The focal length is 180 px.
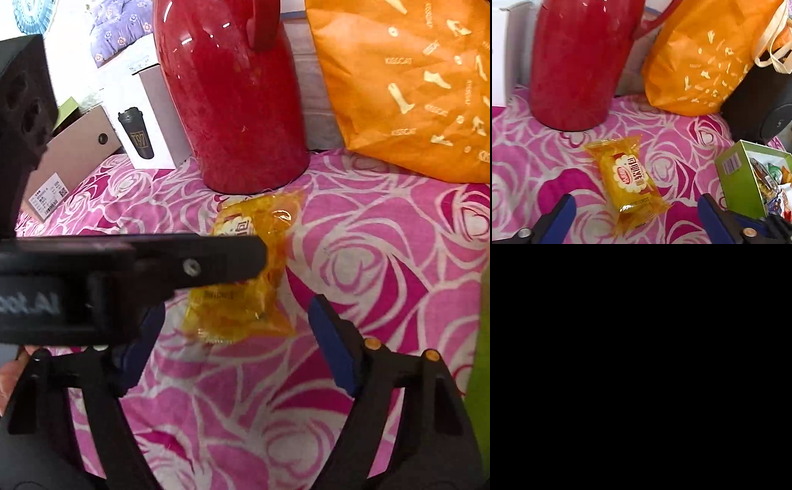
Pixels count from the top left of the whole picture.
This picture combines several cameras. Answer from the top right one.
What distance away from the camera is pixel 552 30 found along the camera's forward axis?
0.516 feet

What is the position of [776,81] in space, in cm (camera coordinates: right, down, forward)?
(27.2, -9.3, 28.9)

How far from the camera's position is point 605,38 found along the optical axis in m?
0.183

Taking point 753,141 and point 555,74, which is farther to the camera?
point 753,141

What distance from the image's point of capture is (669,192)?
0.751ft

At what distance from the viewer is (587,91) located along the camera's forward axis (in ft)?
0.715

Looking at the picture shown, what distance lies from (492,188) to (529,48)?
0.761 ft

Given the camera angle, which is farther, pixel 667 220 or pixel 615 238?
pixel 667 220

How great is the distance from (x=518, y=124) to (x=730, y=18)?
1.059 feet

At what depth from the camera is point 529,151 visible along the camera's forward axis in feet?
0.594

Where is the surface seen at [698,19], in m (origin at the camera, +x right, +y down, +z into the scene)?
(0.068, -0.128, 0.191)

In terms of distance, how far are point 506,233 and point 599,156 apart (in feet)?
0.441

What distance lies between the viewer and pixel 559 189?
0.169m

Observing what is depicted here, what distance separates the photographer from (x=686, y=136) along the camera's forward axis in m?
0.315

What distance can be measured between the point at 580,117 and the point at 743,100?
0.348 m

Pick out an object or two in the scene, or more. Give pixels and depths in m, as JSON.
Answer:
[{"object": "box", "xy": [741, 183], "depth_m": 0.240}, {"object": "jug", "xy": [583, 36], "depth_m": 0.170}]

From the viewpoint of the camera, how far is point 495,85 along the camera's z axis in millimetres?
187
